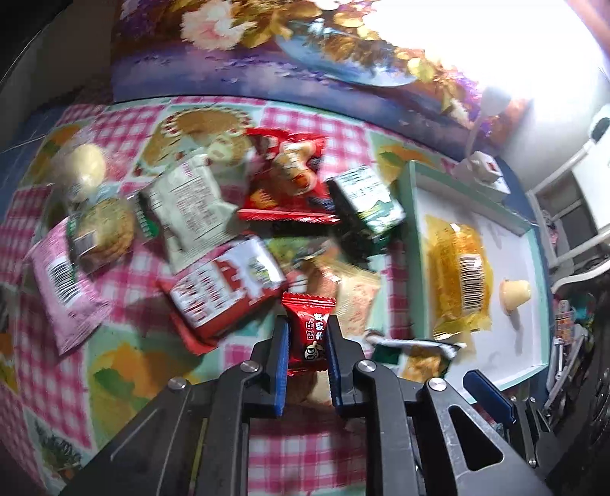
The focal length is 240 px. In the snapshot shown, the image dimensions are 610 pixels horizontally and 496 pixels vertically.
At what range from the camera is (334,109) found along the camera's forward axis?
0.243 metres

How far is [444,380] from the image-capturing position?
0.065 m

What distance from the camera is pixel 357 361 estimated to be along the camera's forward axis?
8.1cm

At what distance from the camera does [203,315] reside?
125 mm

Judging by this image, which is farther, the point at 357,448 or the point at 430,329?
the point at 430,329

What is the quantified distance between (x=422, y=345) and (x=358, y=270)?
0.069 m

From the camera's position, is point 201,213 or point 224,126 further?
point 224,126

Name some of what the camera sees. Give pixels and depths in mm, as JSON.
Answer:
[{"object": "small red candy", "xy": [308, 332], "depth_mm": 109}, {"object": "checked tablecloth", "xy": [126, 343], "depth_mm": 125}]

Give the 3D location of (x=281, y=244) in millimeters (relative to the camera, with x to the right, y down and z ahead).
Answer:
(-18, -13, 177)

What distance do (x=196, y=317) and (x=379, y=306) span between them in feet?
0.446

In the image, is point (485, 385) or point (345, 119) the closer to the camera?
point (485, 385)

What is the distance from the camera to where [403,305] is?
0.603 feet

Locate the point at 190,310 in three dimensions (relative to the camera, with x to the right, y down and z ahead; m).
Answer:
(-0.067, 0.028, 0.124)

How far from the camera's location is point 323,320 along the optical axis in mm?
113

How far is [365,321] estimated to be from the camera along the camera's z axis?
0.143 meters

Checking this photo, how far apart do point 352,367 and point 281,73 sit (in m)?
0.287

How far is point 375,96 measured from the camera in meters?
0.224

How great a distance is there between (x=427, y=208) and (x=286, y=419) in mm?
239
